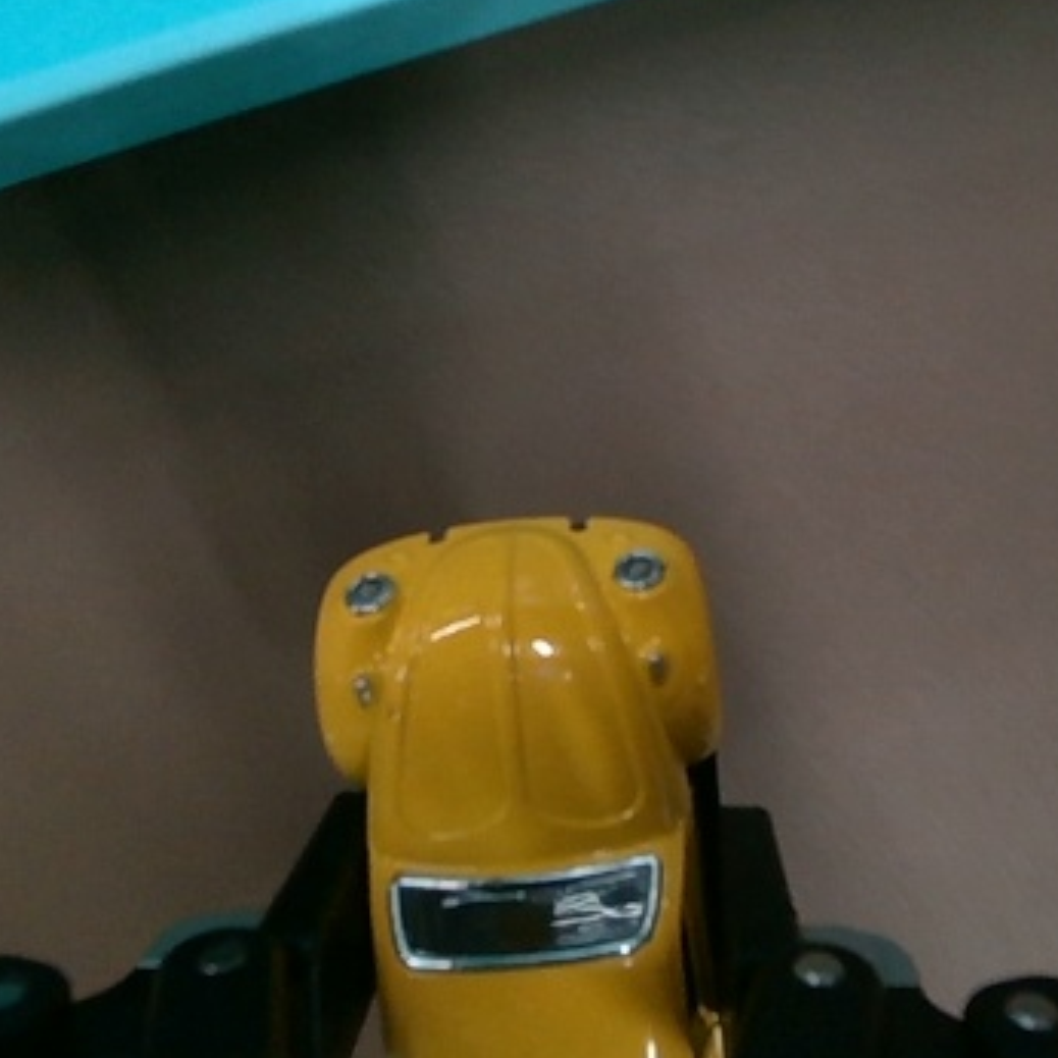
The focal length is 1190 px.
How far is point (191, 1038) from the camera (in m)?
0.10
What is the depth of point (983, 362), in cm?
24.4
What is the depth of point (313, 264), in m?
0.23
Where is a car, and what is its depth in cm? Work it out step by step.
Location: (521, 860)
Endpoints: (369, 852), (700, 849)
Size in the image = √((700 - 369)² + (852 - 849)²) = 331 px
Actual size ≈ 3.8 cm
Depth = focal length × actual size / size in the image = 1190 × 3.8 / 331 = 13.7 cm
